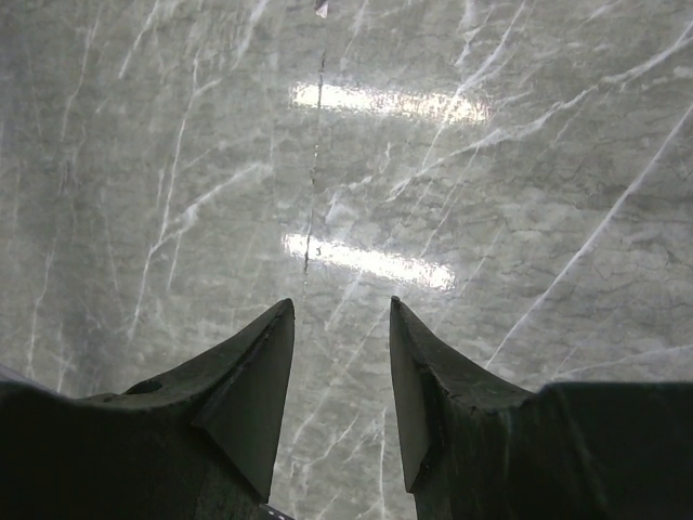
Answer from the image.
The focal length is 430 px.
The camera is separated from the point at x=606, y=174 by 22.5 centimeters.
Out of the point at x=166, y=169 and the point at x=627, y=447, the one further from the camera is the point at x=166, y=169.
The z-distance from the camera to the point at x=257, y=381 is 9.7 centimeters.
